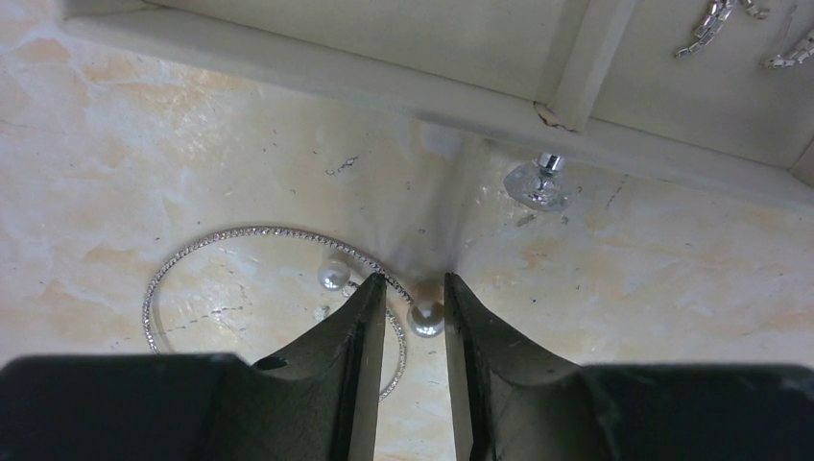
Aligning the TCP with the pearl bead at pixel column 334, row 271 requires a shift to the left.
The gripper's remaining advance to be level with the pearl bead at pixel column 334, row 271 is 0.5 cm.
